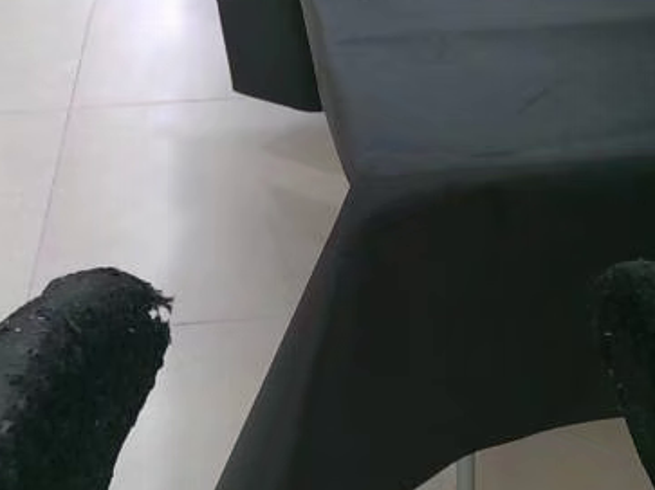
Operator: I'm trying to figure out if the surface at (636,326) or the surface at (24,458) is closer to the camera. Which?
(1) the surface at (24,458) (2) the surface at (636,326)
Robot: 1
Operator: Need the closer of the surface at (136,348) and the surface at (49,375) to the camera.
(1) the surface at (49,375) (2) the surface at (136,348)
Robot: 1
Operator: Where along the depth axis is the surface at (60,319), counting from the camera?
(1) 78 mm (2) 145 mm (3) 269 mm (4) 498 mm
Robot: 1
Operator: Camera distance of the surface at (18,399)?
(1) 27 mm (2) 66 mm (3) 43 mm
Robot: 2
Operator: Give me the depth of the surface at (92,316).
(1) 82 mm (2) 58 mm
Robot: 1
